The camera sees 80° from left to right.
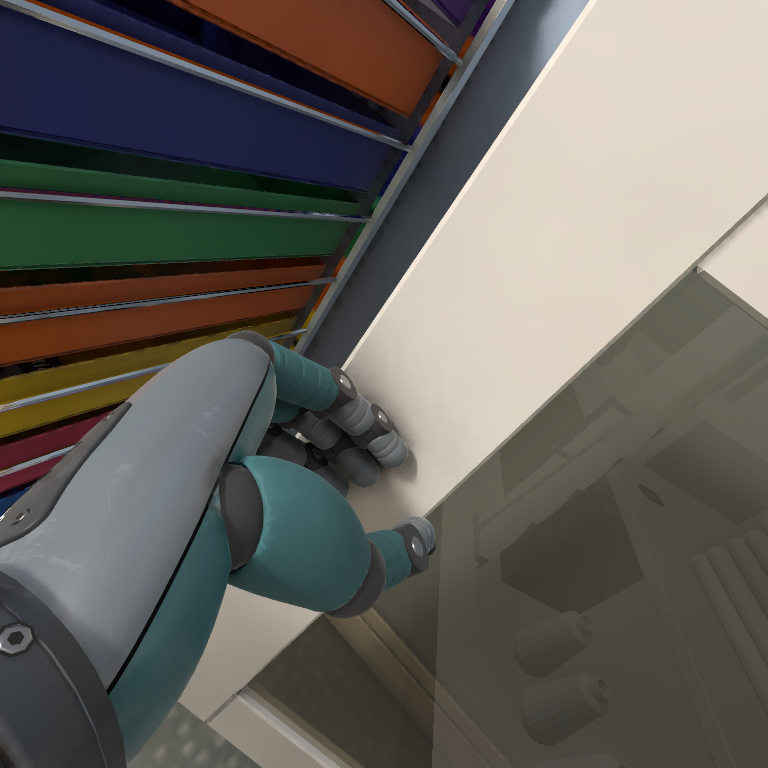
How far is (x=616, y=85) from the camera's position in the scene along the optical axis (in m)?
0.131

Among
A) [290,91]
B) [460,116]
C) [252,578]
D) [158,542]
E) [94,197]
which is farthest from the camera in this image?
[460,116]

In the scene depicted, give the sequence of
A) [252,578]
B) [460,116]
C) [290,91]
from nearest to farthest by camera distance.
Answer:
[252,578] < [290,91] < [460,116]

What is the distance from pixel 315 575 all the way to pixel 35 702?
58 mm

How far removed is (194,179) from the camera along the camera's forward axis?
1.491 ft

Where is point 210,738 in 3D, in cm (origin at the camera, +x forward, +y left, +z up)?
(54.8, 20.8, -42.4)

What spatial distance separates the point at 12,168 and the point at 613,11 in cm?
26.0

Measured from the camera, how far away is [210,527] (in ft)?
0.274

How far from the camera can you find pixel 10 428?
0.343 m

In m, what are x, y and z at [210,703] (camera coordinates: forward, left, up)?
(0.378, 0.143, -0.263)

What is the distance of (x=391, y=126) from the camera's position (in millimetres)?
437

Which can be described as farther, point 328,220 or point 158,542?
point 328,220

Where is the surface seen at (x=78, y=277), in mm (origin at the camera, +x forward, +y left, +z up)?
(387, 258, 90)

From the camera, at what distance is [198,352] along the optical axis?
0.401ft

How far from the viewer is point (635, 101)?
5.17 inches

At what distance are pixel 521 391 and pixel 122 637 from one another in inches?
5.87

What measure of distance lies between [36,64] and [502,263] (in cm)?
21.9

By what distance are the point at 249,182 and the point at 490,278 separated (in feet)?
1.480

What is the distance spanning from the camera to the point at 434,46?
35.5 cm

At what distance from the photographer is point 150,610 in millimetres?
69

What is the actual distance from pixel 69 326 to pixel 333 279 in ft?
0.867

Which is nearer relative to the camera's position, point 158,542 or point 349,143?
point 158,542

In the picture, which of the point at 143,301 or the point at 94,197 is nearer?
the point at 94,197
